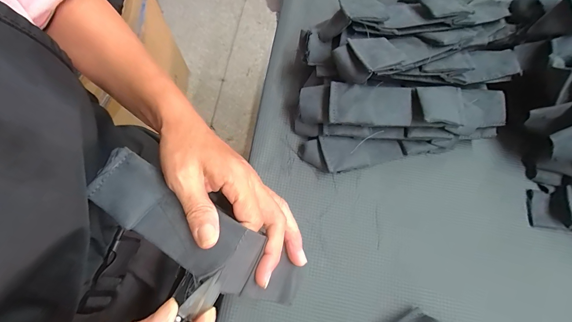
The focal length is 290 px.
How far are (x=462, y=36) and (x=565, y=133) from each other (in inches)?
5.56

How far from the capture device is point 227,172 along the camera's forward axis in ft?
0.67

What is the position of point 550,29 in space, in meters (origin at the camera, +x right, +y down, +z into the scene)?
(0.294, -0.146, 0.322)

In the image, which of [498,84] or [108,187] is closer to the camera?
[108,187]

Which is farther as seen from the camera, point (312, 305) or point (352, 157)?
point (352, 157)

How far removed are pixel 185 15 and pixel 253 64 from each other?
2.086 feet

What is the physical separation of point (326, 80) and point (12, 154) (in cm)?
28.0

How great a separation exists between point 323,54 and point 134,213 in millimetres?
253

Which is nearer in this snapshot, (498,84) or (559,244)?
(559,244)

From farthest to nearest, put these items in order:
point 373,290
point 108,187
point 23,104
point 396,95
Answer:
point 396,95 > point 373,290 > point 108,187 > point 23,104

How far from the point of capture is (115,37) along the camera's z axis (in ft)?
0.86

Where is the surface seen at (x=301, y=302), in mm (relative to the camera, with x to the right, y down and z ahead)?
(16, 143, 298)

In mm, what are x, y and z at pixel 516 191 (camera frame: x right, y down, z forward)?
(265, 35, 335)

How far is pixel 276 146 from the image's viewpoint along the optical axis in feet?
1.19

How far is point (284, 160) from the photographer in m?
0.35

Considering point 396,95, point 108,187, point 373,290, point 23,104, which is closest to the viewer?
point 23,104

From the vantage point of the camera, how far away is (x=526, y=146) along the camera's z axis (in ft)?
1.12

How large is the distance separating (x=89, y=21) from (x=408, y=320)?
0.40 metres

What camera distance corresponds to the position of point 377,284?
0.30 meters

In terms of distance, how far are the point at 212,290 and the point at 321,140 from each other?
0.674 feet

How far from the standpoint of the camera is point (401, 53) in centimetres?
30.1

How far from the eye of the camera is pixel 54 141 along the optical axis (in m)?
0.17

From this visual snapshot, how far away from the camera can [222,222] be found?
0.21m
